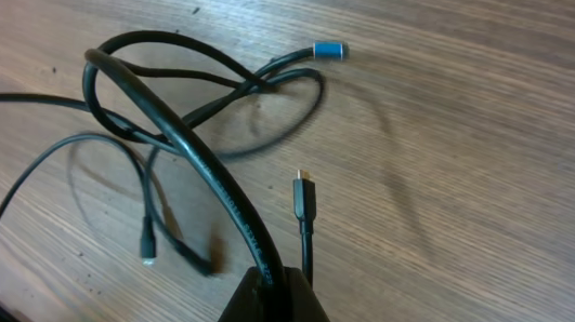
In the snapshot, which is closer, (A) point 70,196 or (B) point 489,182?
(B) point 489,182

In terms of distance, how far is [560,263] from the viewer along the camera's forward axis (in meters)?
0.213

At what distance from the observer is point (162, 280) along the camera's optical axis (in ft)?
1.162

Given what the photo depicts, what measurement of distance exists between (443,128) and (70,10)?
0.342 m

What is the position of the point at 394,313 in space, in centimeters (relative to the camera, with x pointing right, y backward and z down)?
(7.9, -26.2, 11.3)

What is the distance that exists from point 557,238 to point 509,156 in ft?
0.183

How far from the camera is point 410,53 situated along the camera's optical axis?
21.8 centimetres

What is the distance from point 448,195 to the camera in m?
0.229

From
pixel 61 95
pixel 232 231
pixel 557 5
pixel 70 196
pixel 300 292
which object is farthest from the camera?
pixel 70 196

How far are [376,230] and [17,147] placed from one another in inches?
16.46

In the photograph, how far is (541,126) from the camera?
0.201 metres

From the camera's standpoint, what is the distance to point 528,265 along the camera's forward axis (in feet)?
0.721

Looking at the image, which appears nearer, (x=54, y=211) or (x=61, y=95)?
(x=61, y=95)

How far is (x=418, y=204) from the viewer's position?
0.779 feet

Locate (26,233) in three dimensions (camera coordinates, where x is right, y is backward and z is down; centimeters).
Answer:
(-33.5, -43.9, 9.4)

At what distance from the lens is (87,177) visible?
1.199 ft

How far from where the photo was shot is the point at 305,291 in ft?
0.253

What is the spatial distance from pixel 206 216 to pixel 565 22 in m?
0.281

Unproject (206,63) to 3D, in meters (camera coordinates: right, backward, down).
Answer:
(-0.065, -0.277, -0.078)

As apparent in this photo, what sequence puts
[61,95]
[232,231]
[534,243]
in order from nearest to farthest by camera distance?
[534,243], [232,231], [61,95]

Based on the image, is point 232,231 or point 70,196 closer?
point 232,231

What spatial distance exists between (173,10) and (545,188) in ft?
0.942

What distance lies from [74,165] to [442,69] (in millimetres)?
365
